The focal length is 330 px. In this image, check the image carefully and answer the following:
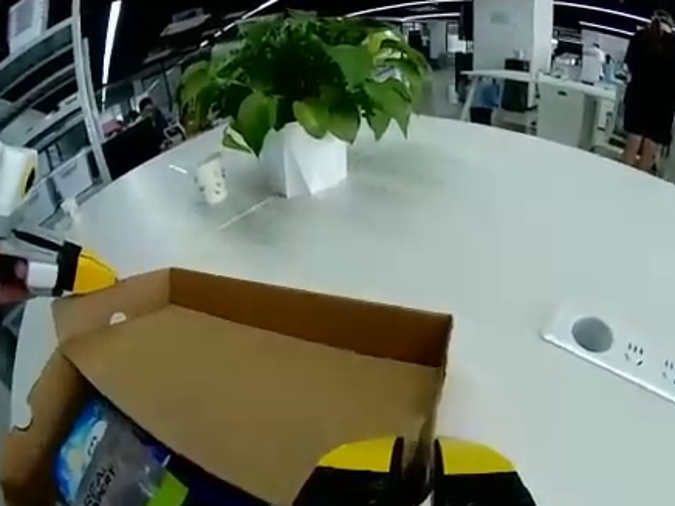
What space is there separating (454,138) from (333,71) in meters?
0.42

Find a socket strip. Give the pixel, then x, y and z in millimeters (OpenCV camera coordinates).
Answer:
(664, 376), at (264, 100, 151)

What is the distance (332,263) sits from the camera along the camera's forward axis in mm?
363

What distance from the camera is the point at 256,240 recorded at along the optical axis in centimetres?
43.8

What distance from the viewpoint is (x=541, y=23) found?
3.40 meters

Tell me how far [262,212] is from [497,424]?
43.6cm

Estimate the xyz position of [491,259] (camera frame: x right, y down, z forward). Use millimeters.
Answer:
(163, 5, 320)

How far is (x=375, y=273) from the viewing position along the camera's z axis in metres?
0.34

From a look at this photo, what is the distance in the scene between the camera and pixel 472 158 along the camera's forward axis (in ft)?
1.88

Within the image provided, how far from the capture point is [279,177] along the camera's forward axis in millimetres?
515

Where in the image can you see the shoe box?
[37,413]

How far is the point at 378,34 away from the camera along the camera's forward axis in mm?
375

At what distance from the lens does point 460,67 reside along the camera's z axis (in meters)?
4.51

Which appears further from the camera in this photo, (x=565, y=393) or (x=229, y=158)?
(x=229, y=158)

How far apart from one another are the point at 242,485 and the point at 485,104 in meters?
4.32

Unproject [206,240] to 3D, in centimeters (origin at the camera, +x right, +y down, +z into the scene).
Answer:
(-20.0, -2.2, 47.0)

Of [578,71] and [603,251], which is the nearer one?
[603,251]

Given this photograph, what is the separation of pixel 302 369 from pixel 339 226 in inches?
9.58

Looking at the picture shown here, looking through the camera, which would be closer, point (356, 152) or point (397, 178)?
point (397, 178)
